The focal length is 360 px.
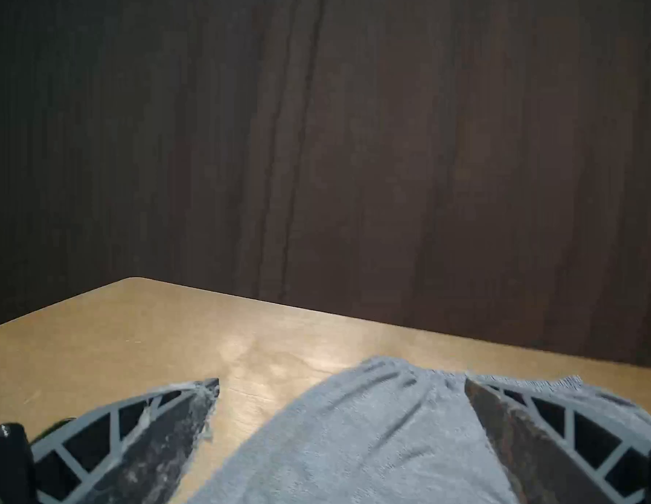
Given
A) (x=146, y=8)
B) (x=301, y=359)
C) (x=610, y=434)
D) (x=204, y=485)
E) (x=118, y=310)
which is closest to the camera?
(x=610, y=434)

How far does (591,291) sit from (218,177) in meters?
1.278

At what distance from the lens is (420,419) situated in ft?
0.932

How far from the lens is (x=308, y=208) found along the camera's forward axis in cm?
115.9

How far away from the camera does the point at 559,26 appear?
0.962m

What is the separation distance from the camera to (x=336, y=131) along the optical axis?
111.8 centimetres

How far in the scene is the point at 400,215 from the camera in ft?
3.697

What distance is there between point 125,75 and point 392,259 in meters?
1.106

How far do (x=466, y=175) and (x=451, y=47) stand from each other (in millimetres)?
392

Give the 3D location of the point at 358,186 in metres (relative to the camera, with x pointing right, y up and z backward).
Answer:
(0.102, 0.213, -1.132)

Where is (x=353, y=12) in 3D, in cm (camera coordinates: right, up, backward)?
(7.9, 74.2, -106.4)

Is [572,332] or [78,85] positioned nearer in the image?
[572,332]

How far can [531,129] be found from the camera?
102.1cm

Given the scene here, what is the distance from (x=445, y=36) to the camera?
3.397ft

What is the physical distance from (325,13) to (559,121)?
31.14 inches

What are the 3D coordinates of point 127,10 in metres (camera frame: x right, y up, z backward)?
(-0.696, 0.852, -1.145)

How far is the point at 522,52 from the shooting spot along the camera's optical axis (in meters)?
0.998

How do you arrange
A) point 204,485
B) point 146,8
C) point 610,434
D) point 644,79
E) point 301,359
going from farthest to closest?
1. point 146,8
2. point 644,79
3. point 301,359
4. point 204,485
5. point 610,434

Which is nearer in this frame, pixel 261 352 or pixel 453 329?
pixel 261 352

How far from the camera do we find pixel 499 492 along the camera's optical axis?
8.21 inches

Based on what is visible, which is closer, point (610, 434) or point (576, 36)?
point (610, 434)

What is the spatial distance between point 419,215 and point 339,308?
40.5 cm

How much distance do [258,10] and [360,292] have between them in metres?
0.963
